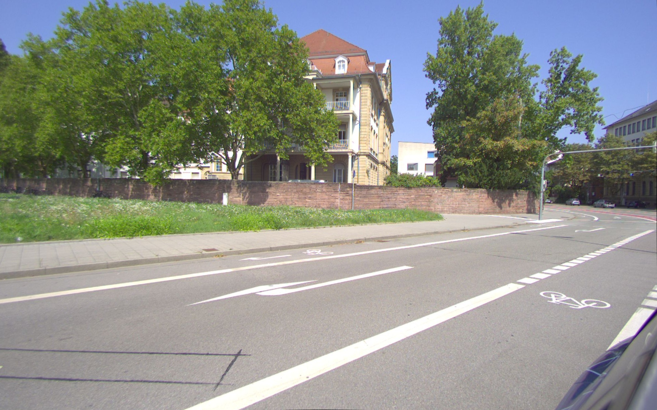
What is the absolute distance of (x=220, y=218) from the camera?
14196 millimetres

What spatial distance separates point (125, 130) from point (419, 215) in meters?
28.4

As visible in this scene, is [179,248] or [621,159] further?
[621,159]

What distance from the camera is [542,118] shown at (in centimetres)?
3279

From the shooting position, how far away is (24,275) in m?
6.26

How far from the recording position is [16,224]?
9.12m

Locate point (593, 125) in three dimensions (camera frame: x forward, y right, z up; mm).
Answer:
(29653, 23473, 6357)

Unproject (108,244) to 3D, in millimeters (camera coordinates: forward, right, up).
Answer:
(8843, -5616, -1094)

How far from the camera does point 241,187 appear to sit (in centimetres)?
3145

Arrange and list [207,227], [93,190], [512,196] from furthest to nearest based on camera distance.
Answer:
[93,190] > [512,196] > [207,227]

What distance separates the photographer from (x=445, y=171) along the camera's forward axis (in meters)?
61.2

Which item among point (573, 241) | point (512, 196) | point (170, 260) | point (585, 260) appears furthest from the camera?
point (512, 196)

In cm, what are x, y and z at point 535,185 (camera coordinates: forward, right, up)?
(3879, 2408, 171)

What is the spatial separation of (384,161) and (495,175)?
74.2 ft

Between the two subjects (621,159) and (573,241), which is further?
(621,159)

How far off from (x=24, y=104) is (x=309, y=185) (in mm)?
30040

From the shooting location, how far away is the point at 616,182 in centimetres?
7214

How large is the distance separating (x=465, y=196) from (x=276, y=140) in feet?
57.5

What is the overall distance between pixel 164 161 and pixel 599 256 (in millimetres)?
35549

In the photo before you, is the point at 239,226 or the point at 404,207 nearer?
the point at 239,226

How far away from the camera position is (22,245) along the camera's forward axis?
8.26 m

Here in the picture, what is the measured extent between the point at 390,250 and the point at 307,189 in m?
20.4

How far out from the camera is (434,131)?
39.4 meters
